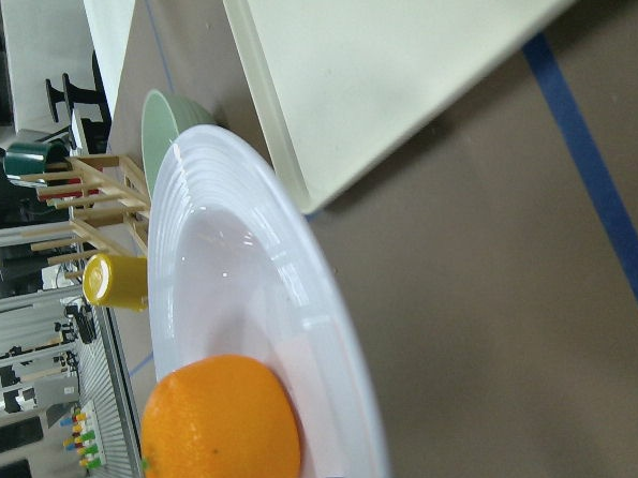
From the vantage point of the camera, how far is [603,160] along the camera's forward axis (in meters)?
0.181

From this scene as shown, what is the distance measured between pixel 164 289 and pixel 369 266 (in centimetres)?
12.7

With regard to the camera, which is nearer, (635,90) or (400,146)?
(635,90)

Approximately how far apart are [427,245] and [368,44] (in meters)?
0.117

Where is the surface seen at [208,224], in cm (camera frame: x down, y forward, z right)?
(-0.6, 20.6, -4.6)

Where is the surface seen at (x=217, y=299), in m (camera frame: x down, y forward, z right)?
(0.028, 0.231, -0.047)

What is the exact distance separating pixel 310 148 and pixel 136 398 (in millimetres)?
941

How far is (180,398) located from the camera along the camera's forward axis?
18.4 centimetres

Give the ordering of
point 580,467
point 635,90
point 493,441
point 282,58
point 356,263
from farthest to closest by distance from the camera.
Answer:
point 282,58 → point 356,263 → point 493,441 → point 580,467 → point 635,90

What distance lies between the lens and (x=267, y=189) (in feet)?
0.457

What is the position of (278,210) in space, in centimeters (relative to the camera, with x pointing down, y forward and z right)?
(-0.8, 13.5, -1.1)

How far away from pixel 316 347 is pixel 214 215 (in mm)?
92

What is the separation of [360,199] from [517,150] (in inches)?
4.48

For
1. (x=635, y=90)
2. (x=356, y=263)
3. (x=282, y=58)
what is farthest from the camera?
(x=282, y=58)

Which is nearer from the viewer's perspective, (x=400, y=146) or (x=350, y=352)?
(x=350, y=352)

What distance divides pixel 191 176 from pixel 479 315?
0.495 ft

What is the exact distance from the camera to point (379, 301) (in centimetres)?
30.9

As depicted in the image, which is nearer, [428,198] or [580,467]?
[580,467]

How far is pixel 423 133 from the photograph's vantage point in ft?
0.835

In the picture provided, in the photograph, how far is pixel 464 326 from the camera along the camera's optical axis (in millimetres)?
251

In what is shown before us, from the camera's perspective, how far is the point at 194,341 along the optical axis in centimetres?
24.4

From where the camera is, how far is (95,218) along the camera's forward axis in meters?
0.823

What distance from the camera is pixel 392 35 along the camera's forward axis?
0.847ft
